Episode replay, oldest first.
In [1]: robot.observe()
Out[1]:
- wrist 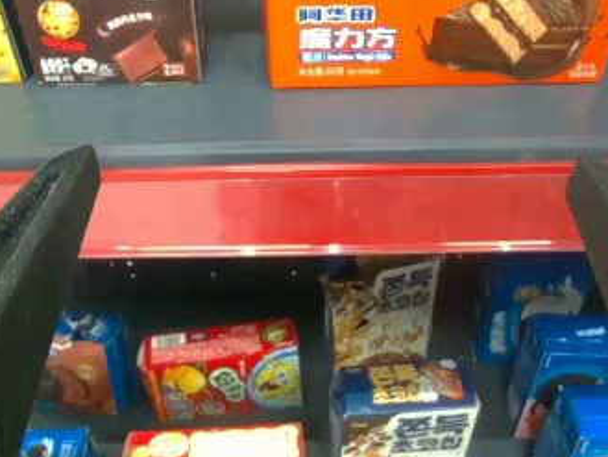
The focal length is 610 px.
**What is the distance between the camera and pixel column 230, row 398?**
Roughly 22.0 inches from the viewpoint.

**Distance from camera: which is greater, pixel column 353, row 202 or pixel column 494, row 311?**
Pixel column 494, row 311 is further.

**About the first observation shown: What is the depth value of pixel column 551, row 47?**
Somewhere near 11.1 inches.

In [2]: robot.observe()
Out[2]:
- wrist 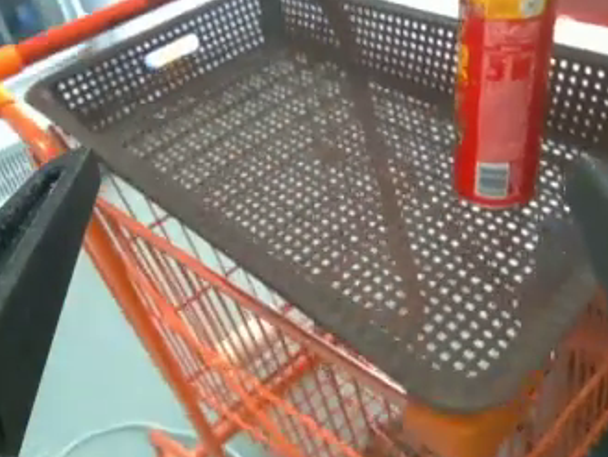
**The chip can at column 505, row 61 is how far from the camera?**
Roughly 16.0 inches.

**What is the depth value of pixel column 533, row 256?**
Looks like 18.1 inches.

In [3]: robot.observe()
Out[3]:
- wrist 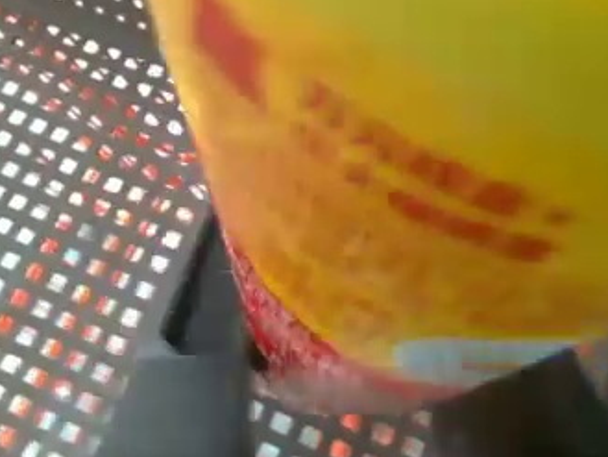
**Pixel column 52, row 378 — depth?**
Maybe 8.6 inches.

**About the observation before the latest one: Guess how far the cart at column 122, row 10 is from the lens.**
26.0 inches from the camera.

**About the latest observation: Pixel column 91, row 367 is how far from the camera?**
Maybe 8.6 inches.

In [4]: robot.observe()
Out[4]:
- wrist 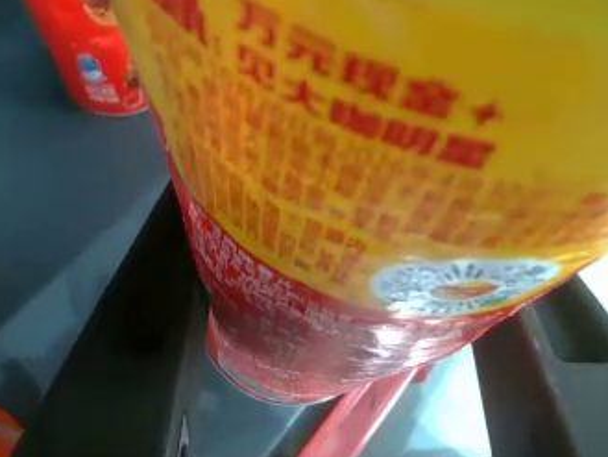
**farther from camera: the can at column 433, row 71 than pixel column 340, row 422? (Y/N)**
N

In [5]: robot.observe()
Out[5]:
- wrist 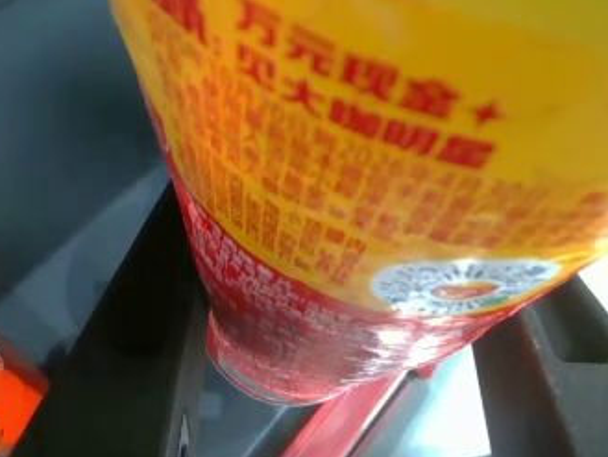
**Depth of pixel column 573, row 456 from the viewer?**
About 2.7 inches from the camera.

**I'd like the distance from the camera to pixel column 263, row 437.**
Looks like 9.6 inches.

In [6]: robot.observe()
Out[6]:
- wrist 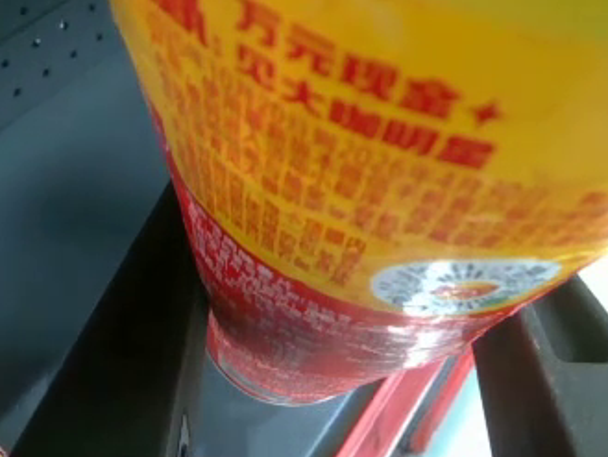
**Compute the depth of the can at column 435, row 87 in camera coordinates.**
1.5 inches, roughly.

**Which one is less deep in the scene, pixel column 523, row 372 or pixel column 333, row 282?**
Going with pixel column 333, row 282.

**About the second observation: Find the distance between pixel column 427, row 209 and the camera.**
Pixel column 427, row 209 sits about 20.1 inches away.

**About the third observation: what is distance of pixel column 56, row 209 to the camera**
Around 9.2 inches.

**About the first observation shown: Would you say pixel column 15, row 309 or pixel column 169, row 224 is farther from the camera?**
Pixel column 169, row 224 is further away.

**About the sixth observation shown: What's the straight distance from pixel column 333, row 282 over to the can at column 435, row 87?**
Straight line: 1.1 inches.

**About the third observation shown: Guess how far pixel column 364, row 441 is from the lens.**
Approximately 8.0 inches.

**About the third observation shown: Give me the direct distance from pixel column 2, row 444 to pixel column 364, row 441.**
Roughly 5.0 inches in a straight line.

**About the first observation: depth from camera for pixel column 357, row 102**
Around 11.2 inches.

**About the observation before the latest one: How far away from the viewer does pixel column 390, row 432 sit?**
About 10.0 inches from the camera.

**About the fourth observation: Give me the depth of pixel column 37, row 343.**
The depth is 10.3 inches.

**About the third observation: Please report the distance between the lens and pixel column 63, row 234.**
Roughly 9.1 inches.

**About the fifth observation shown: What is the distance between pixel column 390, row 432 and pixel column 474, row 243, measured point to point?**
My estimate is 8.7 inches.

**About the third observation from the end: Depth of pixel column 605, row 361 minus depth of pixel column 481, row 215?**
It's 1.3 inches deeper.

